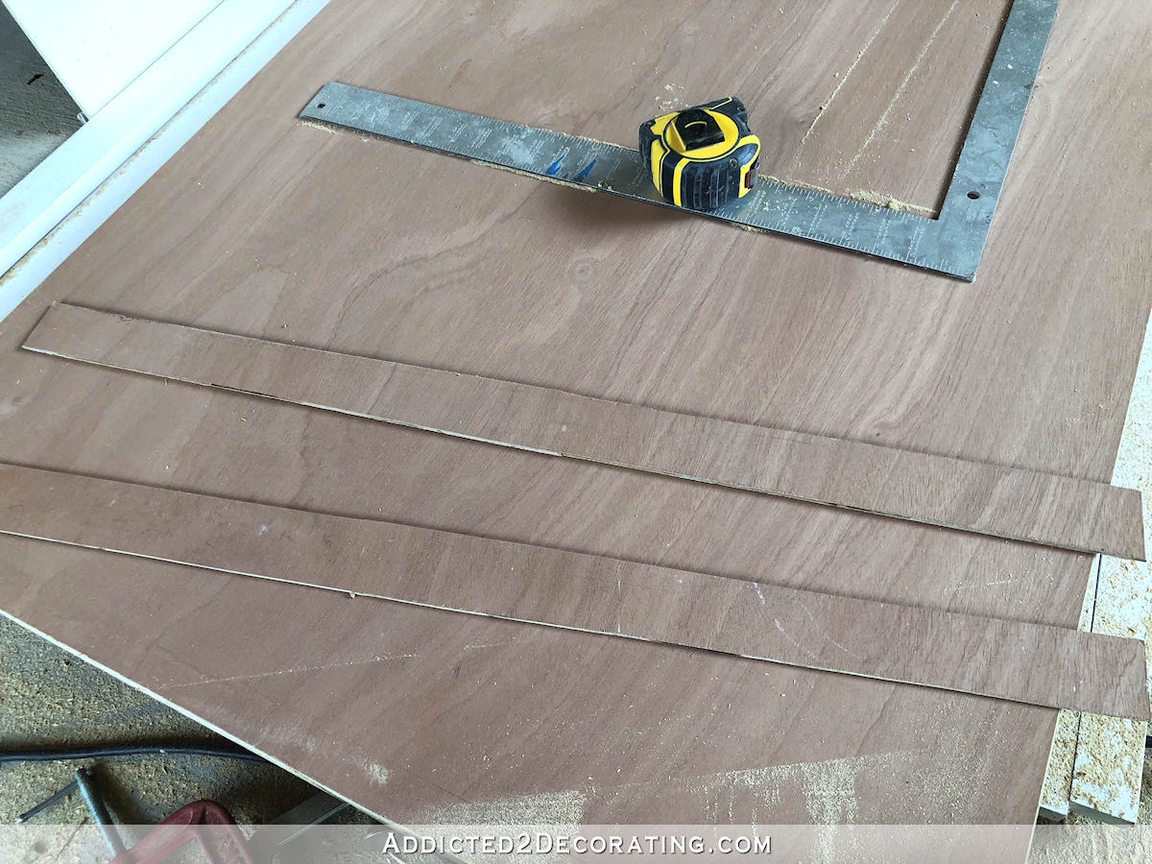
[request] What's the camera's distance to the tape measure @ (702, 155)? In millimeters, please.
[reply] ~685 millimeters
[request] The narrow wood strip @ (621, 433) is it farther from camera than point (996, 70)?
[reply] no
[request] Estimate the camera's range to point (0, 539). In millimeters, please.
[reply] ~617 millimeters
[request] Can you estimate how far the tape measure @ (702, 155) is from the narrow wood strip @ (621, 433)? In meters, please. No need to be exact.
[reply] ~0.18 meters
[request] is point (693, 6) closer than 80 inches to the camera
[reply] yes
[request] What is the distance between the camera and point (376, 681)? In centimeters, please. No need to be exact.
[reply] ~57 centimeters
